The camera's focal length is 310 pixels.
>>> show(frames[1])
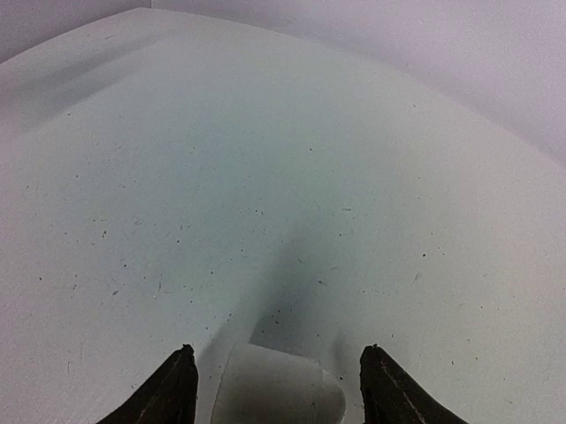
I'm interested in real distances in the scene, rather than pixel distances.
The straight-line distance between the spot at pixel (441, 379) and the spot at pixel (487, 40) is 47.9cm.
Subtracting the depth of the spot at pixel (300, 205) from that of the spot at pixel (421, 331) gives -5.2cm.
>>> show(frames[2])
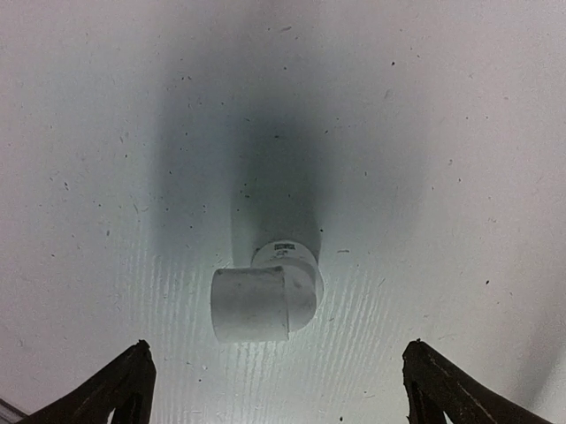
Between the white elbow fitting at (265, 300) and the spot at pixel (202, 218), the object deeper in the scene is the spot at pixel (202, 218).
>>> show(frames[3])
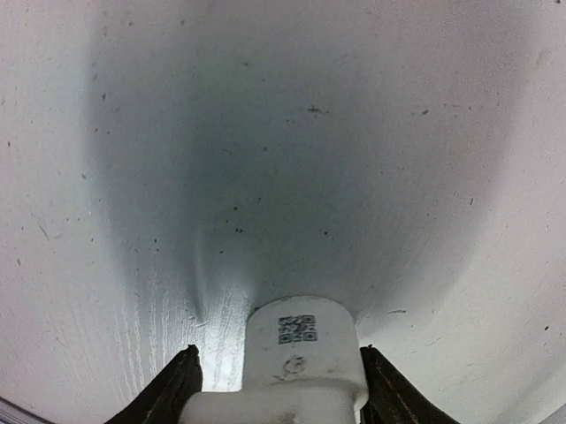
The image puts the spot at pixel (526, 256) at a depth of 8.7cm.
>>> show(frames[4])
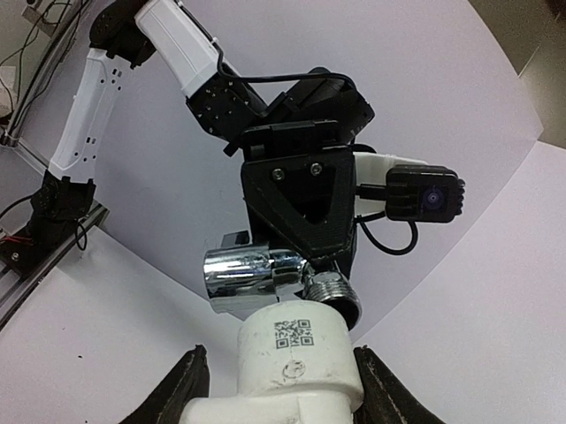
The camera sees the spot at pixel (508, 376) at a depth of 41.9cm.
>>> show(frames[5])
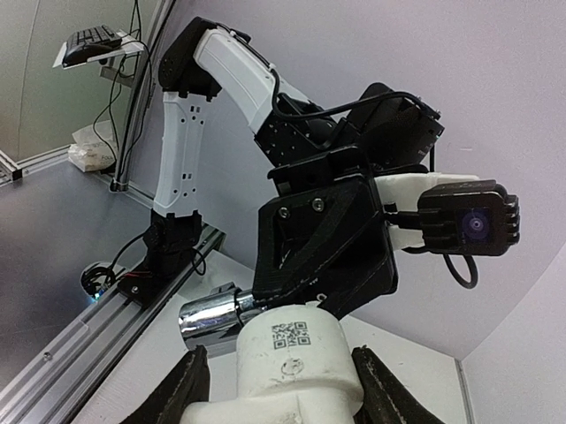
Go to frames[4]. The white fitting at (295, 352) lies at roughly 7.4cm from the camera.
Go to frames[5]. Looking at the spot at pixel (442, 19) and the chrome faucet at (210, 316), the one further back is the spot at pixel (442, 19).
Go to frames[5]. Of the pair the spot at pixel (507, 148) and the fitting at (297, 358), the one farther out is the spot at pixel (507, 148).
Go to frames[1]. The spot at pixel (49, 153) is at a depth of 21.1cm.
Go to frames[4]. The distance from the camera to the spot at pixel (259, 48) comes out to 53.2cm.
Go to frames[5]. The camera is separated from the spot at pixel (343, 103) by 54.4cm.
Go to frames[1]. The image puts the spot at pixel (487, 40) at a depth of 34.2cm.
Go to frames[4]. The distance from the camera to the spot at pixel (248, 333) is 8.9cm.
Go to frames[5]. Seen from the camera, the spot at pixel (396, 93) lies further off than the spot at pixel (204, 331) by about 8.4cm.
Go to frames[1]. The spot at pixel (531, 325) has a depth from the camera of 16.3cm.
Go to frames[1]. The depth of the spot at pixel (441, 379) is 13.7cm.
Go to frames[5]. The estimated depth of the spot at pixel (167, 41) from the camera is 57.1cm.
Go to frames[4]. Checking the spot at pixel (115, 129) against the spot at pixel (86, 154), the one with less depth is the spot at pixel (86, 154).
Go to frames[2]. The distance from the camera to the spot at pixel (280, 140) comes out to 16.0cm.
